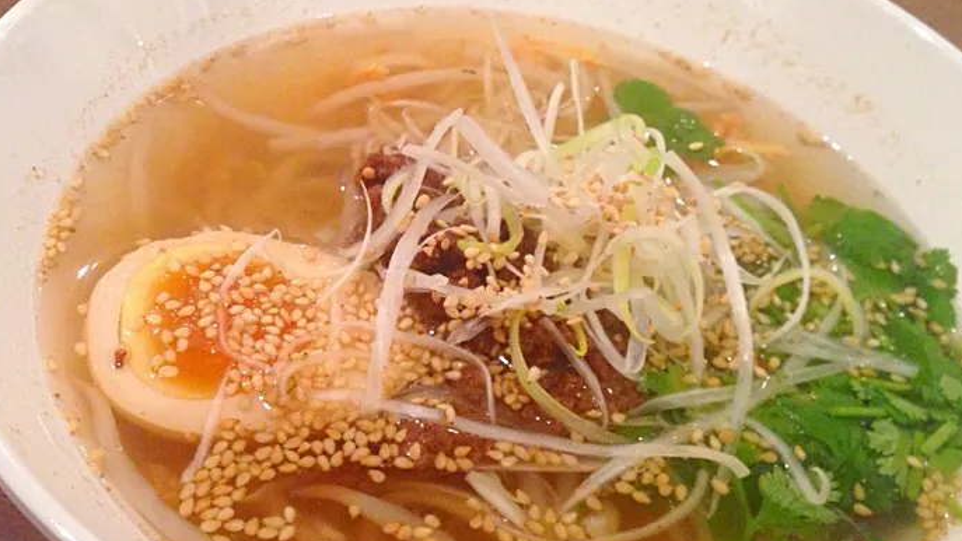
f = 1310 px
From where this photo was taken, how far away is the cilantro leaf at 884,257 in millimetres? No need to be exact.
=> 246 millimeters.
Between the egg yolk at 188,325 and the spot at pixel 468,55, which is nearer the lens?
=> The egg yolk at 188,325.
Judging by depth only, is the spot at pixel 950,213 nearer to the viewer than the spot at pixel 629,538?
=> No.
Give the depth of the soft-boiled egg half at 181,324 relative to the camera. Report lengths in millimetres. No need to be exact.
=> 224 millimeters.
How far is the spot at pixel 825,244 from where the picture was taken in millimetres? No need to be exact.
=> 251 millimeters.
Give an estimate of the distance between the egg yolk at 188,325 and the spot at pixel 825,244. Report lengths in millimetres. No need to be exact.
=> 122 millimeters.
